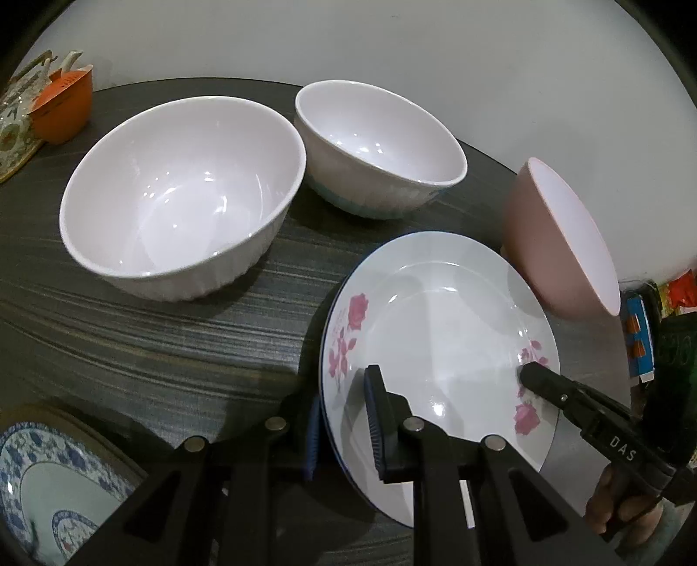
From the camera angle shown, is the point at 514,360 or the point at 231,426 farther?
the point at 514,360

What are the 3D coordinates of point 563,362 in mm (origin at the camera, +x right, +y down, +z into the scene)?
(231, 67, 203)

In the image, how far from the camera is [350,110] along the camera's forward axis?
160 millimetres

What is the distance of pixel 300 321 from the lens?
13.9 centimetres

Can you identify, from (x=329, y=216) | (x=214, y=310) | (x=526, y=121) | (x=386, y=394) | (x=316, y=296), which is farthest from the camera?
(x=526, y=121)

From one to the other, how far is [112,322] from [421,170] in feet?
0.712

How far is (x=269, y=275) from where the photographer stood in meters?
0.143

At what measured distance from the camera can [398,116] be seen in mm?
164

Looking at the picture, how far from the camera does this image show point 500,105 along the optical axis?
0.747 ft

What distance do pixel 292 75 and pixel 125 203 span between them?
0.242 m

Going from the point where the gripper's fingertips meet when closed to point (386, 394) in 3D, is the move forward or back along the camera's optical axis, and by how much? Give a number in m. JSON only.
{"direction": "back", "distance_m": 0.036}

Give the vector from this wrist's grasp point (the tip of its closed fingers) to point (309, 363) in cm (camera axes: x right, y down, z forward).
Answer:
(-1.7, -0.2, 0.2)

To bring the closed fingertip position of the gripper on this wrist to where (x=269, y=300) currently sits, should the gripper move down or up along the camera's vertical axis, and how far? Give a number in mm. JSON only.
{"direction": "up", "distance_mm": 34}

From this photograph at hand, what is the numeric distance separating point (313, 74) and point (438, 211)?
211 mm

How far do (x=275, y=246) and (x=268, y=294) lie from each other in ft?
0.101

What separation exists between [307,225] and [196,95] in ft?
0.697

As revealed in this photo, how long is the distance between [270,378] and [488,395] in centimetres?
13.2

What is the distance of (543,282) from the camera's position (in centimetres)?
14.9

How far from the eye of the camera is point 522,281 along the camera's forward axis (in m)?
0.160

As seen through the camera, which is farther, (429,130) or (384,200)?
(429,130)

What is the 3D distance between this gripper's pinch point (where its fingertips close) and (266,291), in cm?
5.7

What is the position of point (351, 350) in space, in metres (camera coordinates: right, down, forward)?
(0.004, 0.024, 0.125)

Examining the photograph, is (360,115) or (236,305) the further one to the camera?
(360,115)

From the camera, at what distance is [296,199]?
0.168m

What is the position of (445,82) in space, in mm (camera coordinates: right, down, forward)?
(119, -250, 218)

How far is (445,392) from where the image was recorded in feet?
0.457

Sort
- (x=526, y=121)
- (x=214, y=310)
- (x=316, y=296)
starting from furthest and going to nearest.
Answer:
1. (x=526, y=121)
2. (x=316, y=296)
3. (x=214, y=310)
